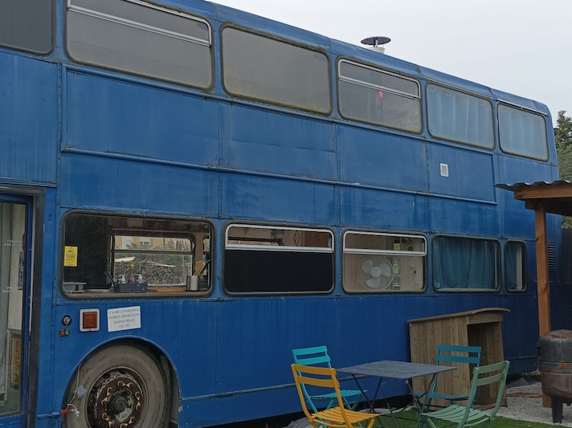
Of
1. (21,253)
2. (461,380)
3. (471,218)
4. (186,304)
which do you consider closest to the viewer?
(21,253)

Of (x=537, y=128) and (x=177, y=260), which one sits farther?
(x=537, y=128)

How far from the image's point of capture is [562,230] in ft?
43.8

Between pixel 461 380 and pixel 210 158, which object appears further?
pixel 461 380

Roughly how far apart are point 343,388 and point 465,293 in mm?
2815

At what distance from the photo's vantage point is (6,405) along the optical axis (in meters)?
5.54

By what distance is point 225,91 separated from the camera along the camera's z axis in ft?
23.7

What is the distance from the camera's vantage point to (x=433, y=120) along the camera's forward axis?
9.87 metres

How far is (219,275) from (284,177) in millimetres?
1402

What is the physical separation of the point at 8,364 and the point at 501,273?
7.68m

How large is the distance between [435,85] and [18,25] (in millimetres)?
6007

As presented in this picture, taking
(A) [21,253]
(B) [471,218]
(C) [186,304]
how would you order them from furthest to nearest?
(B) [471,218], (C) [186,304], (A) [21,253]

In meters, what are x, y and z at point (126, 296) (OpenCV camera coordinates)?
(-1.40, 0.73, 6.24)

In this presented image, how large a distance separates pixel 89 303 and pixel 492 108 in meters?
7.36

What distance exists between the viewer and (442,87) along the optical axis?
10126 mm

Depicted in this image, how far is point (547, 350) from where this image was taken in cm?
808

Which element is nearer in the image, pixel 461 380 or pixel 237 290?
pixel 237 290

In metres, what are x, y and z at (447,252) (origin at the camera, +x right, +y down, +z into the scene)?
(2.17, 0.52, 9.96)

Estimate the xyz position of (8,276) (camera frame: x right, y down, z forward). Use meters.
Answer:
(-2.23, 0.50, 5.63)

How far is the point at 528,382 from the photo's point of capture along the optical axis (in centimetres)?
1168

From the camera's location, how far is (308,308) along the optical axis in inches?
313

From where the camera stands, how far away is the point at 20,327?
567cm

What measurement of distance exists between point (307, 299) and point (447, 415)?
2.46 m
